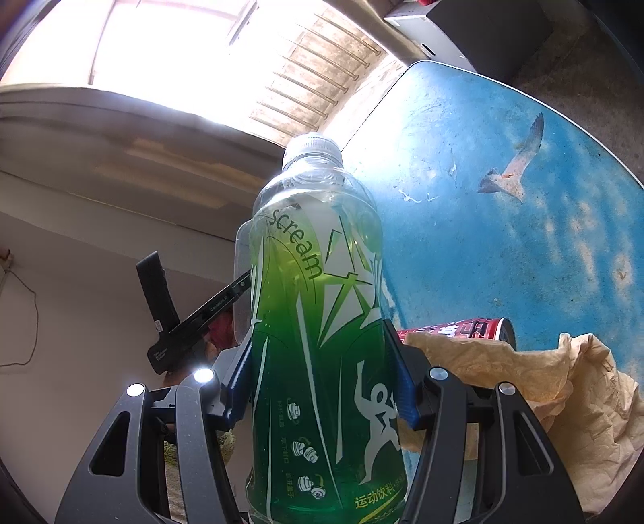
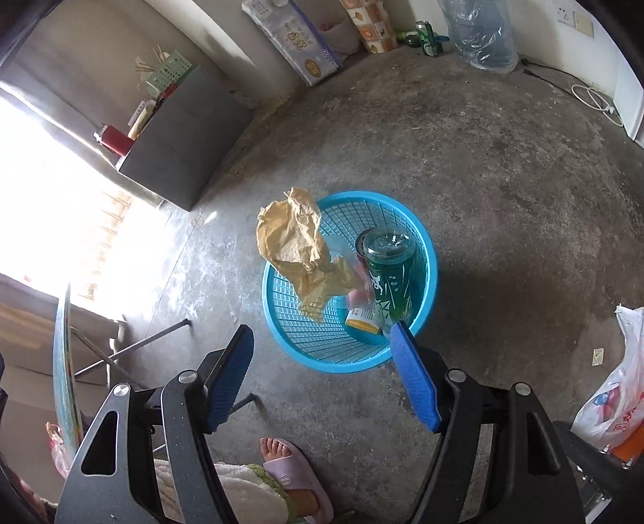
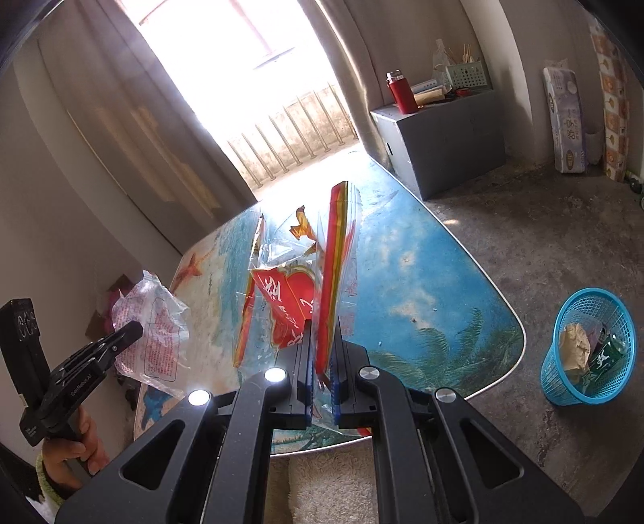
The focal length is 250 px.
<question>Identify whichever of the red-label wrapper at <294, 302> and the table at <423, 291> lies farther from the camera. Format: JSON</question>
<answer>{"result": "table"}</answer>
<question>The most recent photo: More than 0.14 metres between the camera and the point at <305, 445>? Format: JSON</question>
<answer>{"result": true}</answer>
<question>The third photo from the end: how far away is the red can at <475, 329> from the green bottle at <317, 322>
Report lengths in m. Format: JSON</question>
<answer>{"result_m": 0.096}</answer>
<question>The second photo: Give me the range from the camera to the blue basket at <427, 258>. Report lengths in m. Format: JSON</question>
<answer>{"result_m": 0.273}</answer>
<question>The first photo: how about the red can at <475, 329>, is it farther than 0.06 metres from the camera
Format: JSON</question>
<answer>{"result": true}</answer>
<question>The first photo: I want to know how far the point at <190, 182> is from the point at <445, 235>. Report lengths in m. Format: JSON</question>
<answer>{"result_m": 1.157}</answer>
